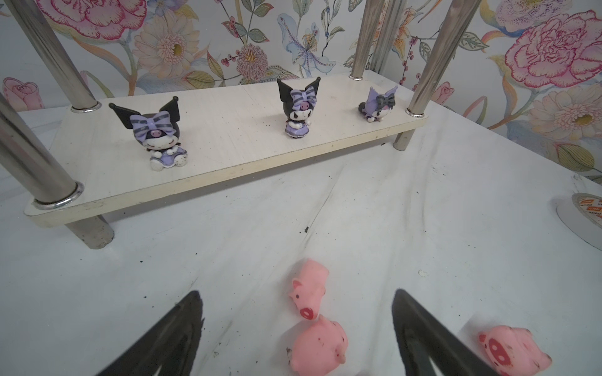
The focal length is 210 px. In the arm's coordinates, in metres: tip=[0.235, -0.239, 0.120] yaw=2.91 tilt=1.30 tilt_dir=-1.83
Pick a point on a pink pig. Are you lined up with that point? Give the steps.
Pink pig: pixel (308, 293)
Going straight down, the gripper lands at: (281, 361)
Offset right in the image ~ 0.019 m
Offset up in the image ~ 0.040 m
Image right, in the arm's axes = (cos(yaw), sin(yaw)) = (cos(2.91), sin(2.91)) = (-0.973, 0.230)
Image up, in the arm's axes = (-sin(yaw), cos(yaw)) = (-0.230, -0.973)
Move = offset right * image right + offset up * image up = 0.019 * (-0.973, 0.230) + 0.040 * (-0.230, -0.973) = (-0.028, -0.035) m
Target = tip + move = (0.235, -0.239) + (-0.028, -0.035) = (0.207, -0.274) m
Length of the move = sqrt((-0.028)**2 + (-0.035)**2) = 0.045 m
Lined up (within 0.02 m)? 0.045 >= 0.02, so no
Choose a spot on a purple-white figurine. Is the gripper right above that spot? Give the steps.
Purple-white figurine: pixel (379, 103)
Going straight down, the gripper lands at: (281, 361)
Offset right in the image ~ 0.119 m
Offset up in the image ~ 0.252 m
Image right, in the arm's axes = (cos(yaw), sin(yaw)) = (cos(2.91), sin(2.91)) = (-0.973, 0.230)
Image up, in the arm's axes = (-sin(yaw), cos(yaw)) = (-0.230, -0.973)
Move = offset right * image right + offset up * image up = 0.119 * (-0.973, 0.230) + 0.252 * (-0.230, -0.973) = (-0.174, -0.218) m
Target = tip + move = (0.235, -0.239) + (-0.174, -0.218) = (0.061, -0.457) m
Length of the move = sqrt((-0.174)**2 + (-0.218)**2) = 0.279 m
Lined up (within 0.02 m)? 0.279 >= 0.02, so no
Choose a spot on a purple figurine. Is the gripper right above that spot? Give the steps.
Purple figurine: pixel (155, 128)
Going straight down, the gripper lands at: (281, 361)
Offset right in the image ~ -0.123 m
Offset up in the image ~ 0.132 m
Image right, in the arm's axes = (cos(yaw), sin(yaw)) = (cos(2.91), sin(2.91)) = (-0.973, 0.230)
Image up, in the arm's axes = (-sin(yaw), cos(yaw)) = (-0.230, -0.973)
Move = offset right * image right + offset up * image up = -0.123 * (-0.973, 0.230) + 0.132 * (-0.230, -0.973) = (0.089, -0.157) m
Target = tip + move = (0.235, -0.239) + (0.089, -0.157) = (0.324, -0.396) m
Length of the move = sqrt(0.089**2 + (-0.157)**2) = 0.180 m
Lined up (within 0.02 m)? 0.180 >= 0.02, so no
